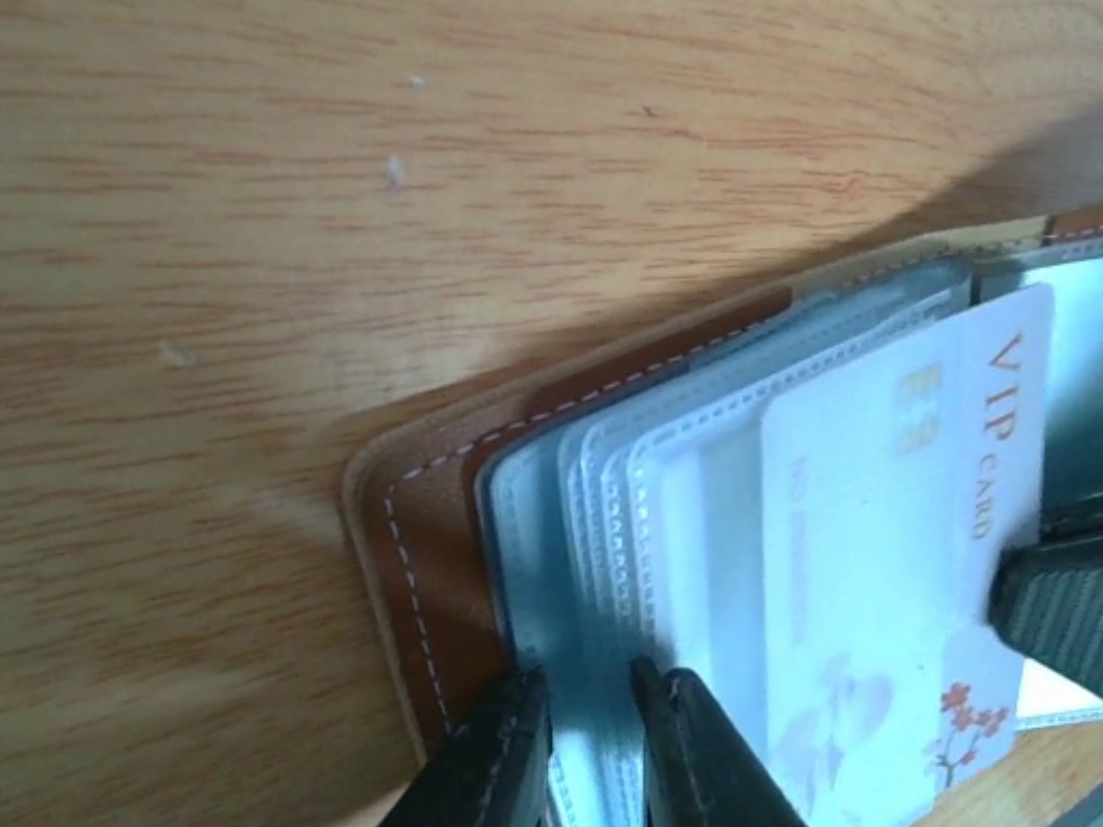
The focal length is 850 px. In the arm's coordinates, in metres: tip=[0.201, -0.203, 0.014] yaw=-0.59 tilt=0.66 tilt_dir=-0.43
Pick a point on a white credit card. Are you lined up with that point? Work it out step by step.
White credit card: at (877, 584)
Going straight down, the gripper lands at: (594, 716)
Gap right in the image ≈ 0.043 m
Gap up in the image ≈ 0.005 m
Image right, in the arm's axes = (cos(yaw), sin(yaw)) = (cos(-0.59), sin(-0.59)) = (0.831, -0.556)
Image up, in the arm's axes = (-sin(yaw), cos(yaw)) = (0.556, 0.831)
Move = gap right × image right + gap up × image up = 0.043 × (0.831, -0.556) + 0.005 × (0.556, 0.831) = (0.039, -0.020) m
Goal = tip + move = (0.201, -0.203) + (0.039, -0.020) = (0.240, -0.223) m
Length of the move = √(0.039² + (-0.020)²) = 0.044 m
Lined up (within 0.02 m)? 0.044 ≥ 0.02, so no
